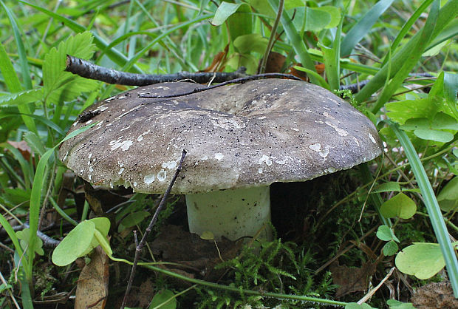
- Distance (the twig located at (142, 78), the mushroom cap located at (219, 137)) (cm): 8.9
- shallower of the brown dead leaf located at (193, 251) and the mushroom cap located at (219, 137): mushroom cap
- distance camera to the white mushroom stem (cm): 22.8
- the mushroom cap located at (219, 137) estimated length (cm): 11.5
